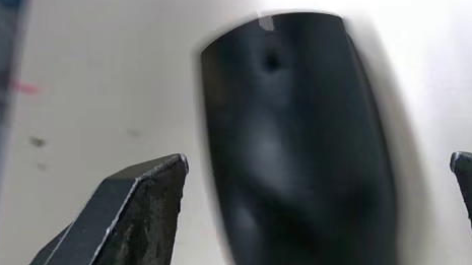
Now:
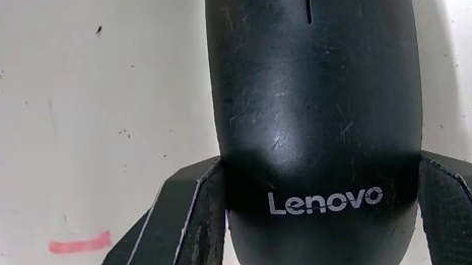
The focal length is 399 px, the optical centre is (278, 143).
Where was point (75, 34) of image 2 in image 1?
[118, 136]
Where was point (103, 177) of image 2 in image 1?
hidden
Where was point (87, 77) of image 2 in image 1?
hidden
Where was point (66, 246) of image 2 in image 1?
out of view
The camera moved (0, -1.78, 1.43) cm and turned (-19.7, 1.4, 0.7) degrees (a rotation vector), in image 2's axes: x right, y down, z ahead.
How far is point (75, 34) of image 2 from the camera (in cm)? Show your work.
Same point in image 1: (118, 136)
Lens distortion: small
Corrected for the turn = (118, 136) rotated by (19.7, -1.4, -0.7) degrees = (94, -6)
Disparity in y = -6 - 34 = -40 px
Pixels from centre = -6 - 143 = -149 px
Depth = (focal length * move down - pixels from centre * move ahead) / disparity = (399 * (-1.78) - (-149) * 1.43) / (-40) = (-710.22 - (-213.07)) / (-40) = -497.15 / (-40) = 12.4 cm
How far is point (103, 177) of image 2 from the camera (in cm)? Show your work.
Same point in image 1: hidden, so can't triangulate
Estimated depth: about 12.8 cm
